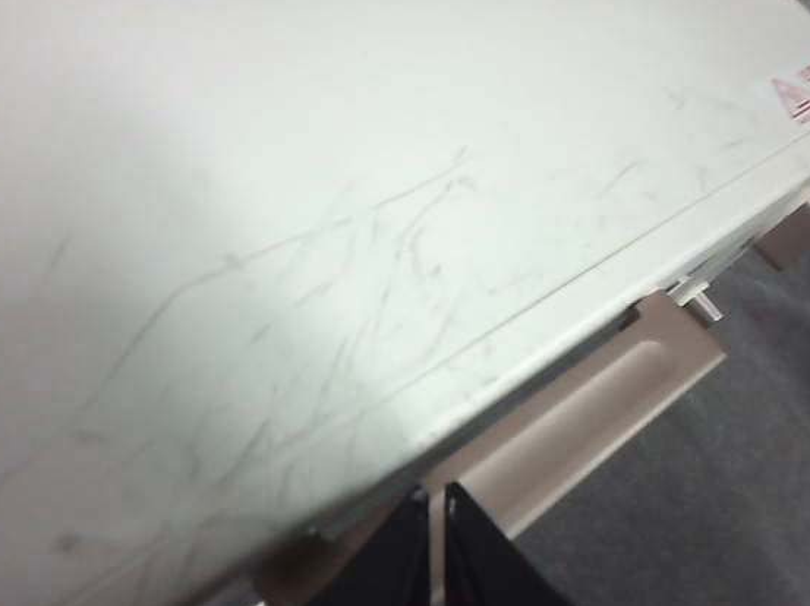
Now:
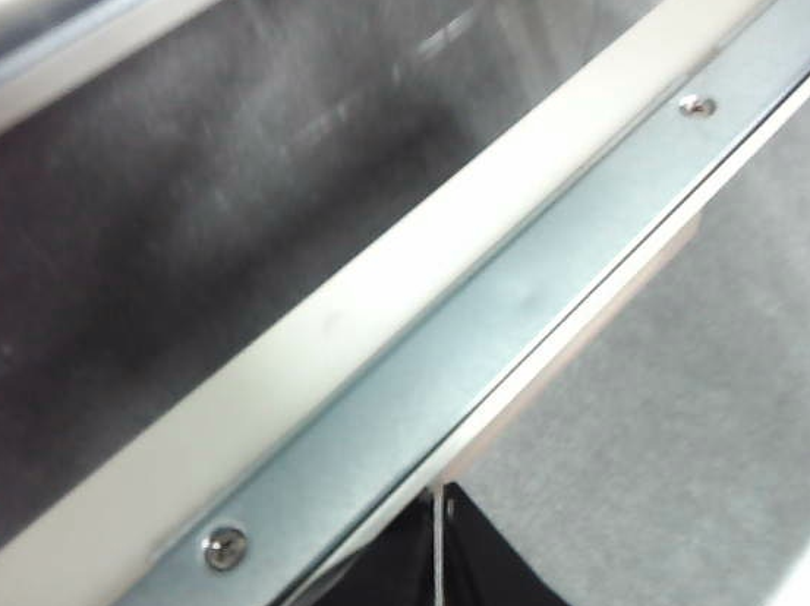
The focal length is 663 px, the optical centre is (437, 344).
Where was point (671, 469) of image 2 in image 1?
out of view
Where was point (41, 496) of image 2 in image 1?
out of view
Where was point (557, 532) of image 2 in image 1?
out of view
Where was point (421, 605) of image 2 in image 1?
on the gripper
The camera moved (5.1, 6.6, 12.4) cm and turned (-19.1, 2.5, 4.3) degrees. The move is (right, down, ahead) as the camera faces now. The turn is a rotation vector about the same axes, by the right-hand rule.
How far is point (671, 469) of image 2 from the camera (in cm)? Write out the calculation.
Same point in image 1: out of view, so can't triangulate
Estimated depth ≈ 24.9 cm
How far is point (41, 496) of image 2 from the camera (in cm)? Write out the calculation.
Same point in image 1: out of view, so can't triangulate
Estimated depth ≈ 22.0 cm
